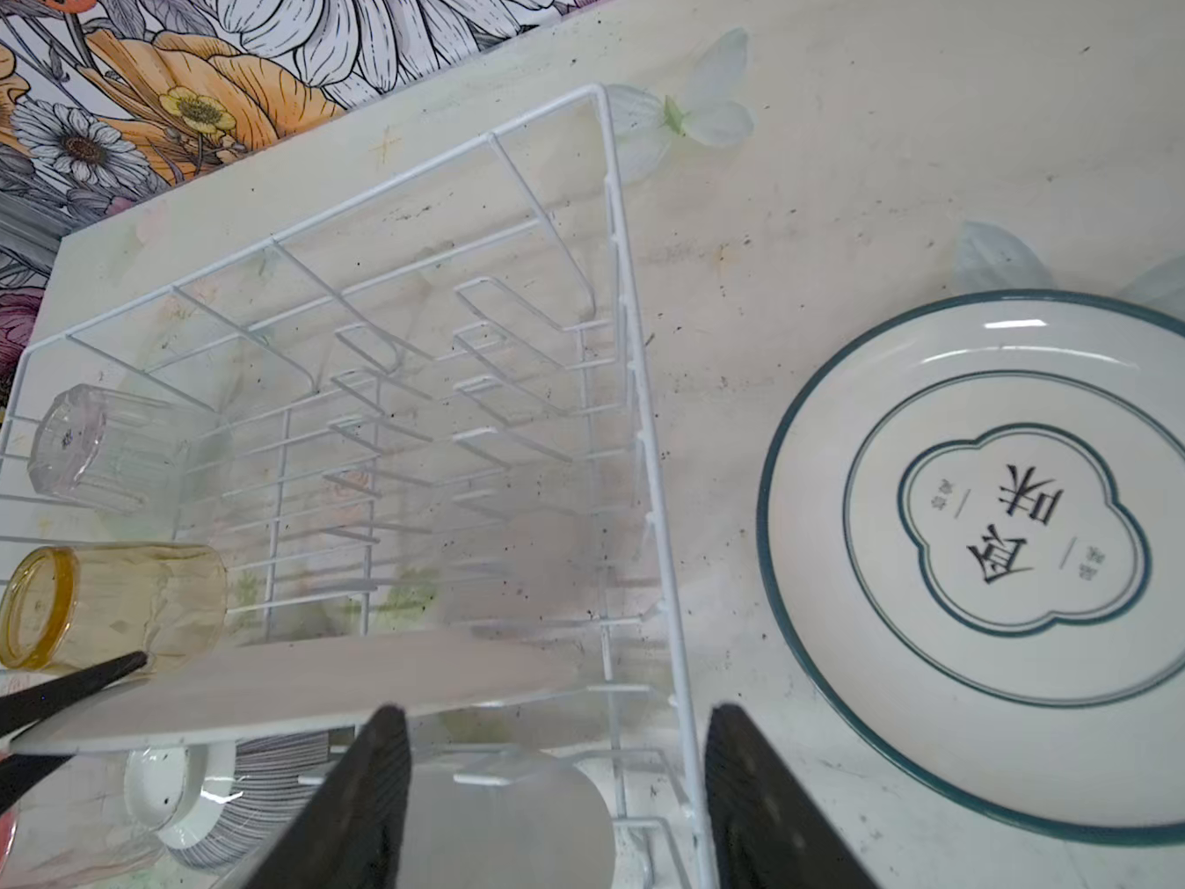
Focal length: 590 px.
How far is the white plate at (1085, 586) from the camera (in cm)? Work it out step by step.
Actual size: about 17.4 cm
Edges: (984, 811), (1180, 321)
Size in pixels = sqrt((1180 - 984)^2 + (811 - 321)^2) = 528 px
Depth = focal length * actual size / size in pixels = 590 * 17.4 / 528 = 19.4 cm
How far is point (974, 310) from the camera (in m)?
0.24
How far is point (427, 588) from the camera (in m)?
0.35
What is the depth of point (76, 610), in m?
0.32
